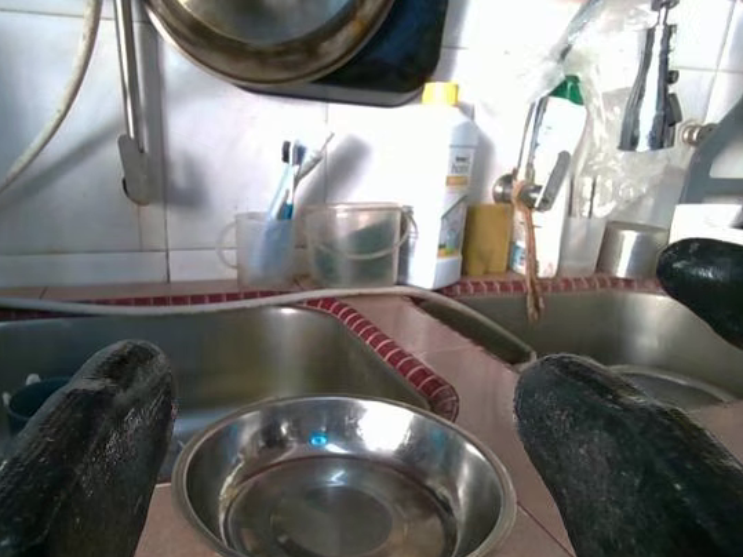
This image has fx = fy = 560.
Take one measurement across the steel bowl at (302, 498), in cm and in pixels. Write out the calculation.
Real size ≈ 14.4 cm
Opposite edges: (174, 492), (514, 509)
Size in pixels = √((514 - 174)² + (509 - 492)²) = 340 px
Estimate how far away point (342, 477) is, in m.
0.290
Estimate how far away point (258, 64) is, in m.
0.572
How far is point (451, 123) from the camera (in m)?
0.604
